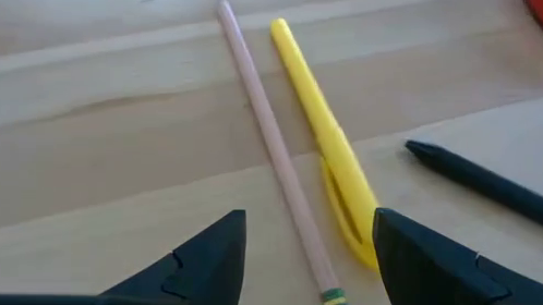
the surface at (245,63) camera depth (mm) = 182
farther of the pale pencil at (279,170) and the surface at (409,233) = pale pencil at (279,170)
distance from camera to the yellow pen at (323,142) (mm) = 154
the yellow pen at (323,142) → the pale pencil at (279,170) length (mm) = 23
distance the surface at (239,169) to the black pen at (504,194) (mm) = 114
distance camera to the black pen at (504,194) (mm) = 151
